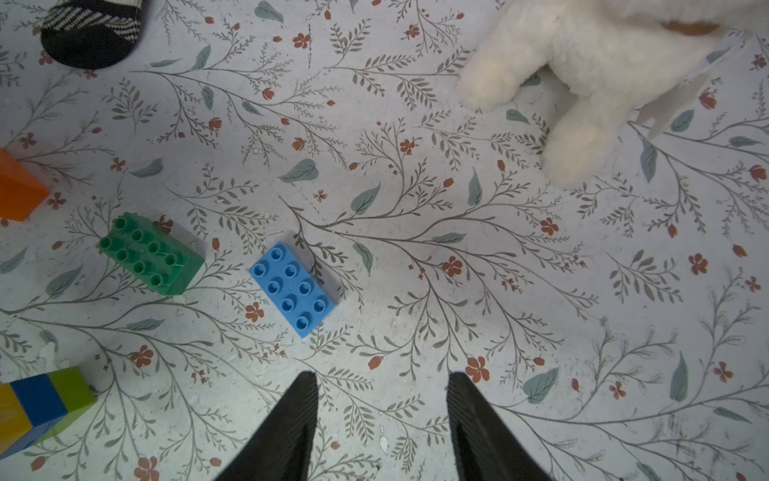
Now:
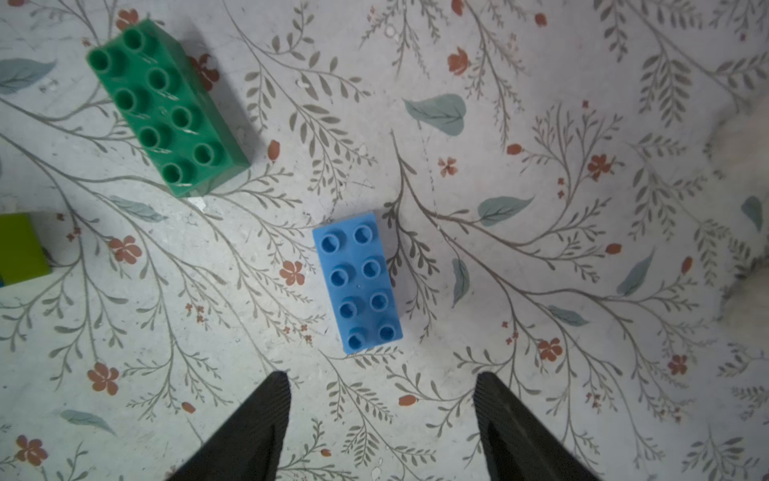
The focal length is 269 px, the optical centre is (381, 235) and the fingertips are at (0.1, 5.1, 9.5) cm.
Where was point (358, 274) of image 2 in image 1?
[284, 279]
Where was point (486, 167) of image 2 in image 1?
[343, 183]
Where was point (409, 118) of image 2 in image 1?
[285, 184]
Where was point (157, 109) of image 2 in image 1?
[140, 252]
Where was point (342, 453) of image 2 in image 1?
[348, 438]
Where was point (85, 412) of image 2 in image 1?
out of view
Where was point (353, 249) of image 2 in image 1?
[274, 266]
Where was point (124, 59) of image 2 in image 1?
[120, 241]
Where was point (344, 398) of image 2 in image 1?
[328, 386]
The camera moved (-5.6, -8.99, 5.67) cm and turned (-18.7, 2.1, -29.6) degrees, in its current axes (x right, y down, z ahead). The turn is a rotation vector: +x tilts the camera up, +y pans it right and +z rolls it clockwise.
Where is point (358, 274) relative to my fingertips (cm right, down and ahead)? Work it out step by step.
Same point in image 1: (284, 279)
Lens distortion: small
Corrected for the turn = (284, 279) rotated by (18.7, -2.1, 29.6) degrees = (283, 135)
Disparity in y = 135 - 274 = -139 px
Pixels from centre = 135 - 235 = -100 px
Depth = (focal length × move down - pixels from centre × move ahead) / disparity = (269 × (-8.99) - (-100) × 5.67) / (-139) = (-2418.31 - (-567)) / (-139) = -1851.31 / (-139) = 13.3 cm
Right of the camera = (x - centre x) × depth / focal length = (358 - 381) × 13.3 / 269 = -1.1 cm
Down from the camera = (y - centre y) × depth / focal length = (274 - 235) × 13.3 / 269 = 1.9 cm
Offset = (right, down, depth) - fingertips = (-1.1, 1.9, 13.3) - (0.1, 5.1, 9.5) = (-1.2, -3.2, 3.8) cm
Between the fingers? no
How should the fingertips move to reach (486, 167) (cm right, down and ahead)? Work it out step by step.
Same point in image 1: (343, 183)
Lens distortion: small
Corrected for the turn = (343, 183) rotated by (18.7, -2.1, 29.6) degrees = (387, 68)
Disparity in x = 387 - 486 = -99 px
Pixels from centre = 387 - 381 = 6 px
Depth = (focal length × move right - pixels from centre × move ahead) / disparity = (269 × (-5.6) - 6 × 5.67) / (-99) = (-1506.4 - 34.02) / (-99) = -1540.42 / (-99) = 15.6 cm
Right of the camera ≈ 6.1 cm
Down from the camera ≈ -3.7 cm
Offset = (right, down, depth) - fingertips = (6.1, -3.7, 15.6) - (0.1, 5.1, 9.5) = (6.0, -8.8, 6.1) cm
Between the fingers? no
